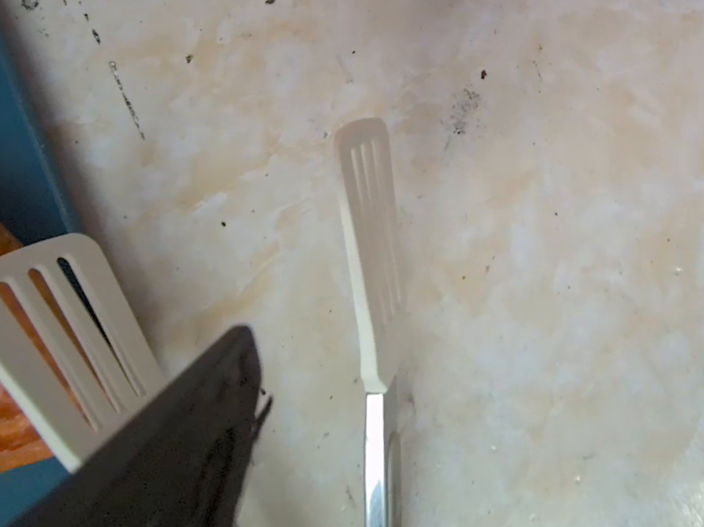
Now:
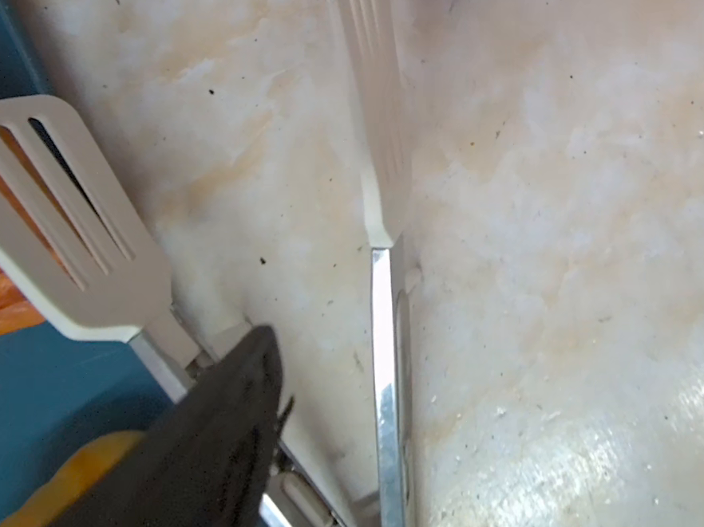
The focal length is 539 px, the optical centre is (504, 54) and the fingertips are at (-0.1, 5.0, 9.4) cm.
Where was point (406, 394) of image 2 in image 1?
out of view
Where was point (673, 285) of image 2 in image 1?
[653, 423]
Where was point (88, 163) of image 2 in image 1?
[108, 299]
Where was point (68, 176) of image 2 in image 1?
[90, 315]
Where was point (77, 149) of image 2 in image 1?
[99, 288]
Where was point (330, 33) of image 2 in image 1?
[334, 173]
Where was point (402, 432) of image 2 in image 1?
out of view
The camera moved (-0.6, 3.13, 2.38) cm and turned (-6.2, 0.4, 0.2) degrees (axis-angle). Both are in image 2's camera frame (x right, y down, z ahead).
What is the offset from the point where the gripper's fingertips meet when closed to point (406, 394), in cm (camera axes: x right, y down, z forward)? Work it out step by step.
In image 1: out of view, so can't triangulate
Estimated depth ≈ 21.1 cm
Right of the camera ≈ -3.8 cm
Down from the camera ≈ 12.5 cm
From the fingertips = (right, down, depth) − fingertips = (-3.8, 12.5, 21.1) − (-0.1, 5.0, 9.4) = (-3.7, 7.5, 11.7) cm
Between the fingers? no
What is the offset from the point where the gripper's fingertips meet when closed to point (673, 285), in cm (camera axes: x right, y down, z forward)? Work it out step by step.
In image 1: (653, 423)
Lens distortion: small, but non-square pixels can throw off triangulation
Estimated depth ≈ 21.0 cm
Right of the camera ≈ 6.6 cm
Down from the camera ≈ 8.5 cm
From the fingertips = (right, down, depth) − fingertips = (6.6, 8.5, 21.0) − (-0.1, 5.0, 9.4) = (6.7, 3.5, 11.6) cm
Between the fingers? no
